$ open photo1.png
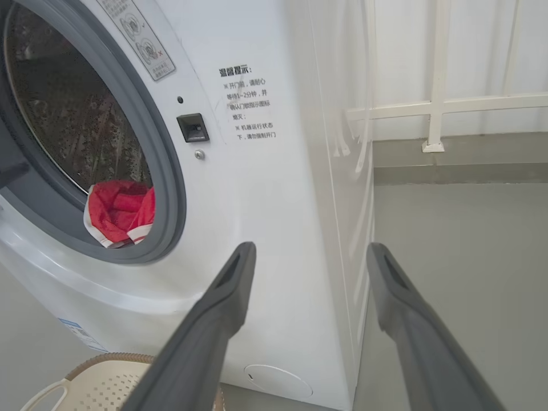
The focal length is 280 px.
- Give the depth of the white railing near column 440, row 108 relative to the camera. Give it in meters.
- 0.812 metres
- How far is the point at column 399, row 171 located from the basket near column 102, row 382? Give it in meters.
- 0.901 metres
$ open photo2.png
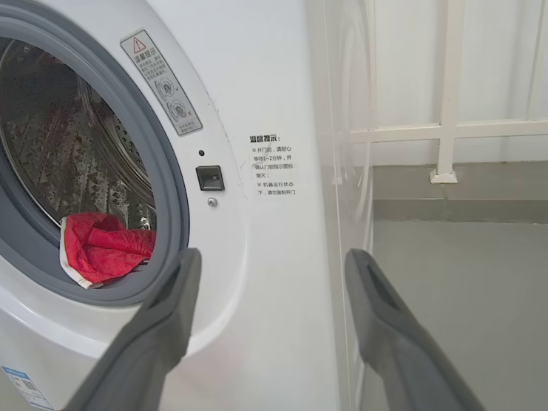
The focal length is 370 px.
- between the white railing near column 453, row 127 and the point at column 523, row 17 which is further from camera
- The white railing near column 453, row 127
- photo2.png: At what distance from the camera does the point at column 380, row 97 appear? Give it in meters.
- 0.974 metres
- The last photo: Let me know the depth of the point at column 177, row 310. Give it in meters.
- 0.077 metres
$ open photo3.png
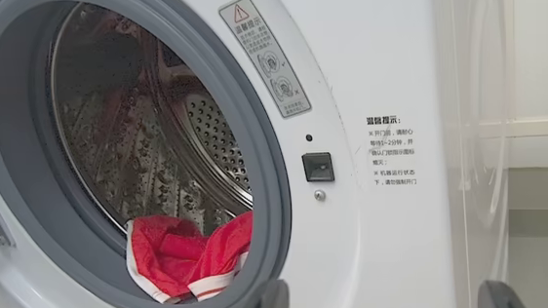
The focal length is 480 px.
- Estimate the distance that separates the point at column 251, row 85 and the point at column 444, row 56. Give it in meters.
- 0.137 metres
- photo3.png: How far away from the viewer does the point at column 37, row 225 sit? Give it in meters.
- 0.530 metres
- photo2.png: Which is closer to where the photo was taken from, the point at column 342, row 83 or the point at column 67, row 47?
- The point at column 67, row 47
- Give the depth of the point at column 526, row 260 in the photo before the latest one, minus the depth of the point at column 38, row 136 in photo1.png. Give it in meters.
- 0.382 metres
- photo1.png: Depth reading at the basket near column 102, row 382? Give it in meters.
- 0.461 metres
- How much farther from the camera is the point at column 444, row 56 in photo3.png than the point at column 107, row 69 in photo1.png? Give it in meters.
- 0.053 metres
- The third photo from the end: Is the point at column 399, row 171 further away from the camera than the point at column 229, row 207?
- Yes
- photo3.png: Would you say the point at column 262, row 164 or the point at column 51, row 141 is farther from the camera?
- The point at column 51, row 141
